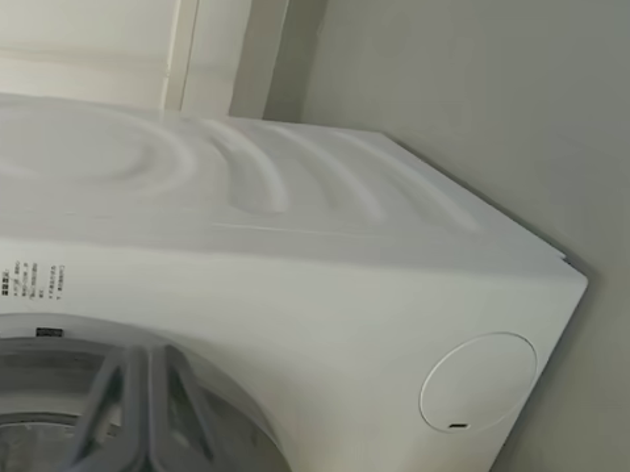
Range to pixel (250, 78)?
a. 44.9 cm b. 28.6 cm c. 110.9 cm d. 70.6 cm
c. 110.9 cm
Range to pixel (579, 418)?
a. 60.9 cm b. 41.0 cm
a. 60.9 cm
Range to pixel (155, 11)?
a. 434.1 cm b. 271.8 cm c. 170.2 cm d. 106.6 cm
d. 106.6 cm
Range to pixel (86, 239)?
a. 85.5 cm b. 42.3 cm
b. 42.3 cm
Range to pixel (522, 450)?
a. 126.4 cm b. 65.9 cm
b. 65.9 cm
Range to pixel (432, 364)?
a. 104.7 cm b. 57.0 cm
b. 57.0 cm
